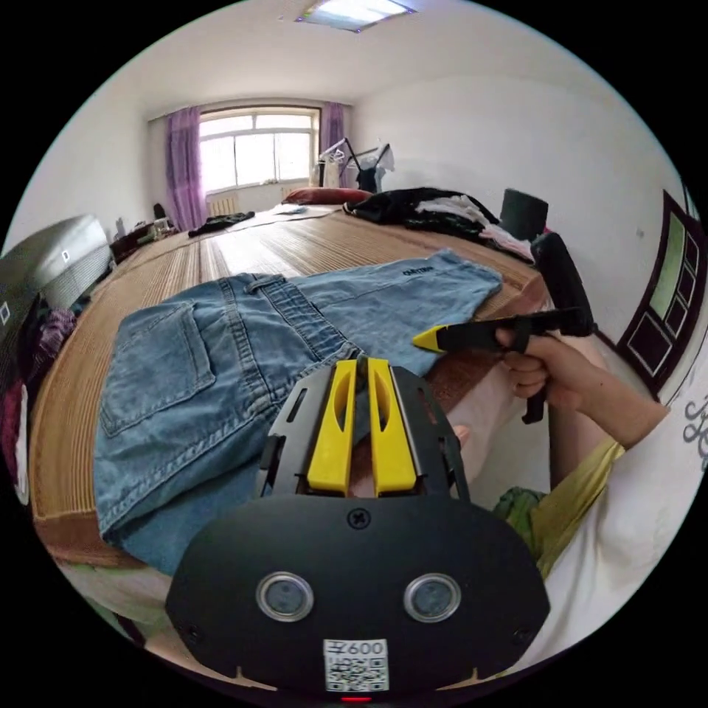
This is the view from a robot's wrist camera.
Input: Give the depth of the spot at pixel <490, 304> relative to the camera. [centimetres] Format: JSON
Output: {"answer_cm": 59.6}
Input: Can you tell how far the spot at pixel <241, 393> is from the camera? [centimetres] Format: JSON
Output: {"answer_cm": 24.5}
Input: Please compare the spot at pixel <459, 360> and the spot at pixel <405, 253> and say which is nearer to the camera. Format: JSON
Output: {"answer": "spot at pixel <459, 360>"}
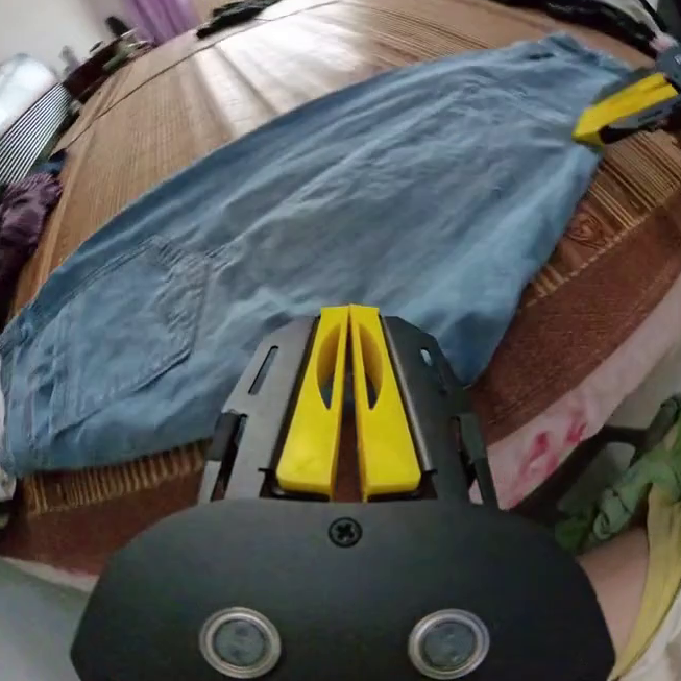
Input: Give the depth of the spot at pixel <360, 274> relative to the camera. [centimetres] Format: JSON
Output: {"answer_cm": 32.4}
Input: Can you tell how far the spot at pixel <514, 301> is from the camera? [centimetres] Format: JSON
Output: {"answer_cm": 27.0}
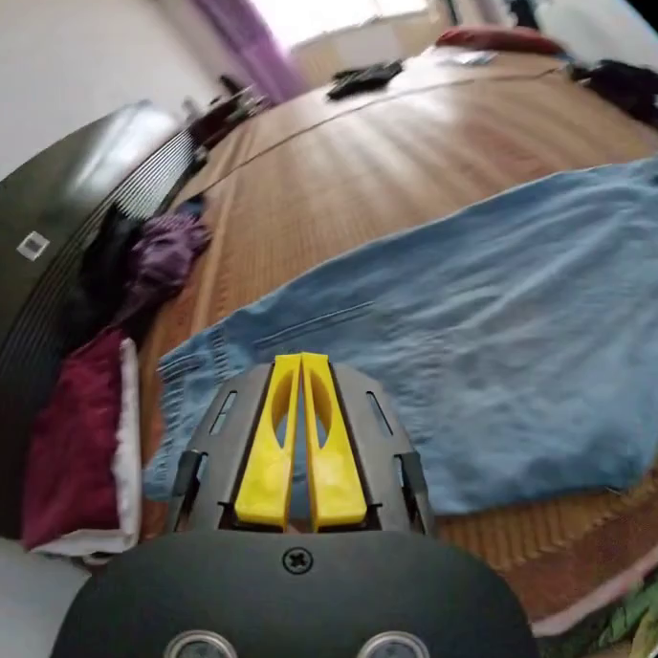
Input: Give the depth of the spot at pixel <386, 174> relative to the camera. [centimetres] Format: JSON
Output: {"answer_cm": 73.0}
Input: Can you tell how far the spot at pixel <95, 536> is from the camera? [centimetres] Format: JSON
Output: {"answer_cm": 27.5}
